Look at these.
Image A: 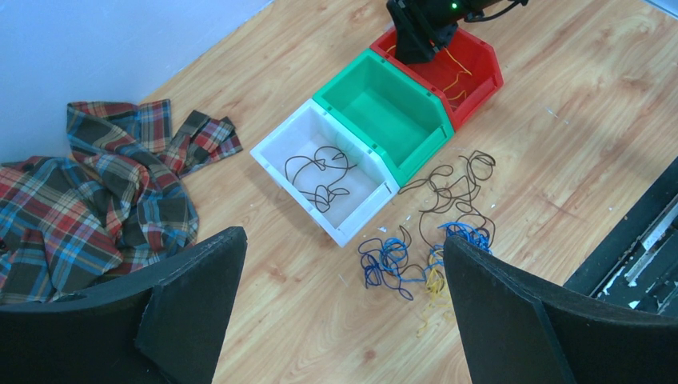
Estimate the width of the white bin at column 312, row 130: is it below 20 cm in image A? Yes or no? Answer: yes
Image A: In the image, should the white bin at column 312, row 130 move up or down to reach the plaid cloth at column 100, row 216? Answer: down
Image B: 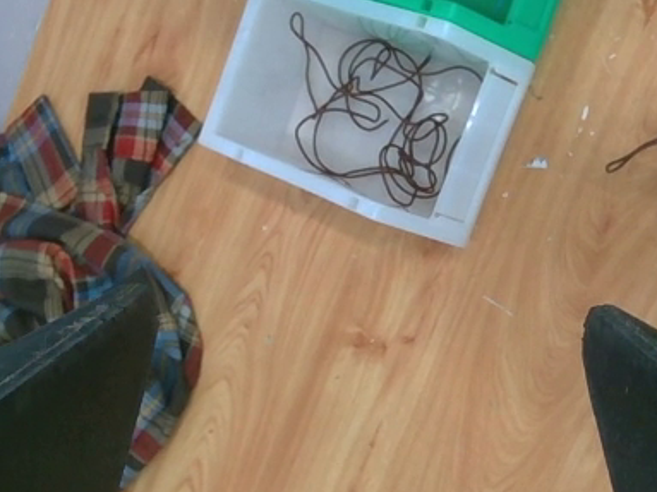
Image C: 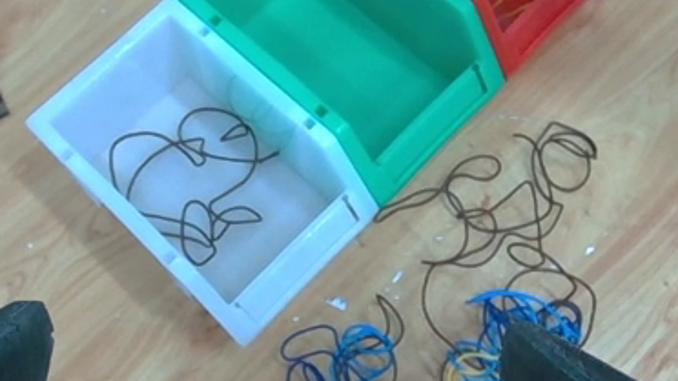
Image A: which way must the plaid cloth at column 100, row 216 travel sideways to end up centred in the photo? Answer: right
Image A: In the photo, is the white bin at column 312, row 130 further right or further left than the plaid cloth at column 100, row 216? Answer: right
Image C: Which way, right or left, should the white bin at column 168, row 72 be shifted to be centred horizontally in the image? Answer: right
